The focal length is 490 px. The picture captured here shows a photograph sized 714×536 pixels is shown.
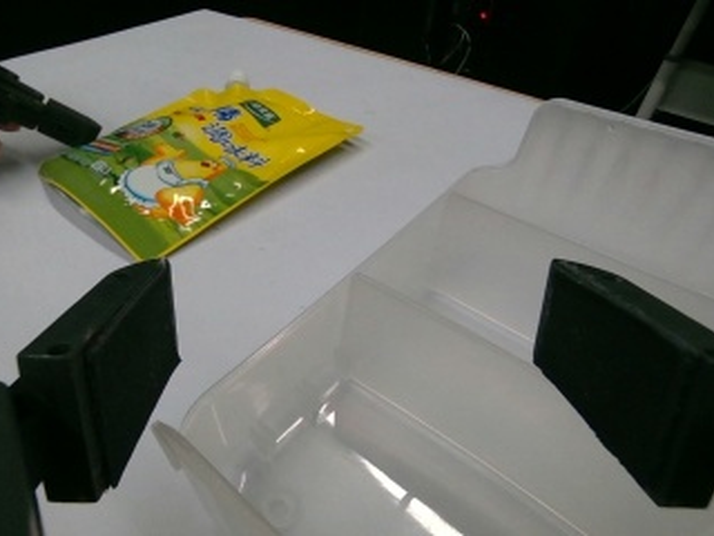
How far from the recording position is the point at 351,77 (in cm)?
49.3

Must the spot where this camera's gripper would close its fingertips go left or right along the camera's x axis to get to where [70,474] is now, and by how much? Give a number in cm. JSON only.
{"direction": "left", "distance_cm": 3.8}

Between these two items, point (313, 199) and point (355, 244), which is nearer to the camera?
point (355, 244)

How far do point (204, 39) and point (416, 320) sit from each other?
0.530 meters

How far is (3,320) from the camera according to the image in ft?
0.761

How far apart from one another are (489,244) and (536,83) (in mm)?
1670

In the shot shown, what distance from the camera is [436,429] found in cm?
20.2

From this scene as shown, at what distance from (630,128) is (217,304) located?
0.698 ft

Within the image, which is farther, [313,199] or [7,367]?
[313,199]

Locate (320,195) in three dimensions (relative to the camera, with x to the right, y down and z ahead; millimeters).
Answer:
(-26, -50, 331)

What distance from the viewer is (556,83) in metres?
1.614

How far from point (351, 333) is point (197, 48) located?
0.473m

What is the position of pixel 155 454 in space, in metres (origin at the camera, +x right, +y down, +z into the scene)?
(-0.081, 0.075, 0.188)

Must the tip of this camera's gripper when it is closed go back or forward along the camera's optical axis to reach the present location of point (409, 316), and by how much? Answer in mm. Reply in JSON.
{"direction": "forward", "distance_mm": 59}

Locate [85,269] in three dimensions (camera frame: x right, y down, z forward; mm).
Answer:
(-155, 1, 264)

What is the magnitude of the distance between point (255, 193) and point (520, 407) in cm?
21.3

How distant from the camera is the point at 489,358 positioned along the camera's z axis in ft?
0.519

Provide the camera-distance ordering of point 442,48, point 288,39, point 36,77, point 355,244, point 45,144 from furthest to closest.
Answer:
point 442,48 → point 288,39 → point 36,77 → point 45,144 → point 355,244

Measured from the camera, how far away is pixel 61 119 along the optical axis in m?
0.325

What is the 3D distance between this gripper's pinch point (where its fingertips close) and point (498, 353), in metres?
0.065

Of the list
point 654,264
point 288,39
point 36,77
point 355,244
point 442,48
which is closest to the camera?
point 654,264

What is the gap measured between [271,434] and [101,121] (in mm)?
338

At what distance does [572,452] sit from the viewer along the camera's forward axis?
6.15 inches

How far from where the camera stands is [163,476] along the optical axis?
0.598ft

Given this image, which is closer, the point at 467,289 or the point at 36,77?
the point at 467,289

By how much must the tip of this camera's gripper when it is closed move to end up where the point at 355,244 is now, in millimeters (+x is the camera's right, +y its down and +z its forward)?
(0, -21, 182)

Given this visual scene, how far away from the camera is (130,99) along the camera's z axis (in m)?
0.431
